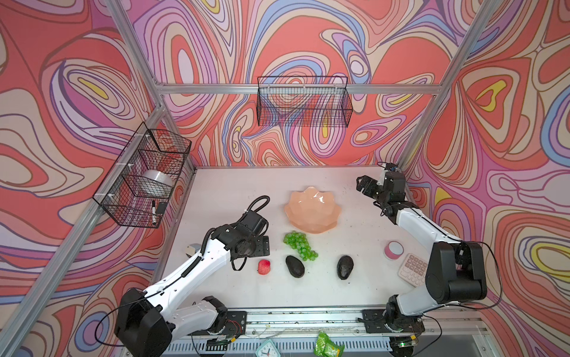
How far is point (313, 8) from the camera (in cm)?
75.2
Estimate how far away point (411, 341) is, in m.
0.720
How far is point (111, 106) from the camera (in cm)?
69.8
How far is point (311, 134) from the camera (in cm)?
113.0
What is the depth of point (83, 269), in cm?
59.7
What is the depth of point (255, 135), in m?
1.125
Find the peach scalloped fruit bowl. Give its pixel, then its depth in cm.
(313, 211), 103.3 cm
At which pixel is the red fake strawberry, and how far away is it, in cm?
(263, 268), 82.5 cm
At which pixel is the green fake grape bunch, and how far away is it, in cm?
(299, 241), 90.0 cm
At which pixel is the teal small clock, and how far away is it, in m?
(268, 348), 0.685 m
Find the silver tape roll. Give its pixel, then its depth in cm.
(157, 182), 71.0 cm
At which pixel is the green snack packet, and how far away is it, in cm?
(324, 347), 70.1 cm
